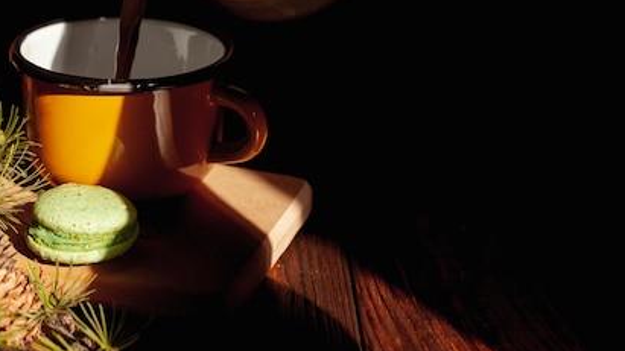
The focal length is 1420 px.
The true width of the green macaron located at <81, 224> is 0.04 m.
